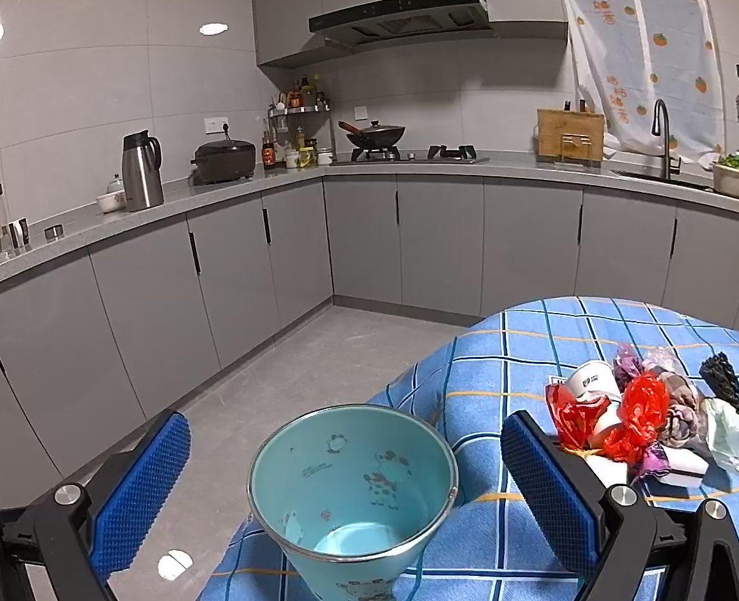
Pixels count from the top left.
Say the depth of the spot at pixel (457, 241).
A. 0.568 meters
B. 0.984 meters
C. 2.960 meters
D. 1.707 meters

D

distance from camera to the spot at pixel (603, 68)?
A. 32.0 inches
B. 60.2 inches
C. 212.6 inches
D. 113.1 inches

B

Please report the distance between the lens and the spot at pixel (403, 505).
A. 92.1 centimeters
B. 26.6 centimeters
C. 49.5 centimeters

C

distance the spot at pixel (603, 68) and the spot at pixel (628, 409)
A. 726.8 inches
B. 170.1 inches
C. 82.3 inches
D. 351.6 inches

C

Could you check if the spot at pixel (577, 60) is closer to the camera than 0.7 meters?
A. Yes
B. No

B

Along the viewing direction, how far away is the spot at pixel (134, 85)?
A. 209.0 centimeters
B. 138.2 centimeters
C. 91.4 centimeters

B

